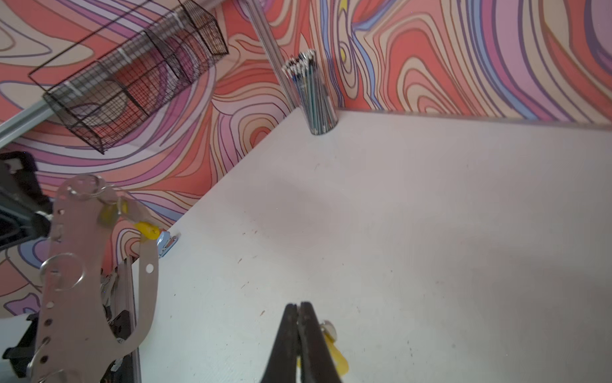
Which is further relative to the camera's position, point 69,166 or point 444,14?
point 69,166

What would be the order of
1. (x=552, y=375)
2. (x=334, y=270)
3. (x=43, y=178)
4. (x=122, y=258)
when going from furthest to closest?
(x=122, y=258)
(x=43, y=178)
(x=334, y=270)
(x=552, y=375)

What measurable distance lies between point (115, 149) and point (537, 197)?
0.847 metres

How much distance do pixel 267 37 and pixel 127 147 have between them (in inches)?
20.51

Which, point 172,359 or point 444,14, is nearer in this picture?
point 172,359

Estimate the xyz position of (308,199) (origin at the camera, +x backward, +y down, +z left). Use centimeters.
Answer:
(-48.1, 1.5, -0.4)

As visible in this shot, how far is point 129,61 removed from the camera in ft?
1.669

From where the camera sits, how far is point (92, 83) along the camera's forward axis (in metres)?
0.480

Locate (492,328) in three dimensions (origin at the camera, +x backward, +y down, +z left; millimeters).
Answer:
(-243, 133, -193)

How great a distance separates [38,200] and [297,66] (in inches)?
18.77

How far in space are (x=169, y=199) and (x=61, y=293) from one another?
0.576 meters

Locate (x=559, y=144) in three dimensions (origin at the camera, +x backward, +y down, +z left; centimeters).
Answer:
(-34.1, -6.4, -36.6)

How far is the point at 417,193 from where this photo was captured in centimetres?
38.3

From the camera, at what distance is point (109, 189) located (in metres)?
0.186

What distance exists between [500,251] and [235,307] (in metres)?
0.391

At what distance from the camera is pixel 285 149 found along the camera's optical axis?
0.661 metres

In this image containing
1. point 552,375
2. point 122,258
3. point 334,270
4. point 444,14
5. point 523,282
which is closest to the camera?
point 552,375

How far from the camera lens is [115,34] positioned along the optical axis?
0.496 meters

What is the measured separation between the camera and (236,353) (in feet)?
1.085

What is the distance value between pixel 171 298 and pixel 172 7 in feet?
2.160

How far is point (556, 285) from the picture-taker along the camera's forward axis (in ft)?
0.808

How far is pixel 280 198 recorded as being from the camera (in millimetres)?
521

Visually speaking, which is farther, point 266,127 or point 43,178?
point 266,127
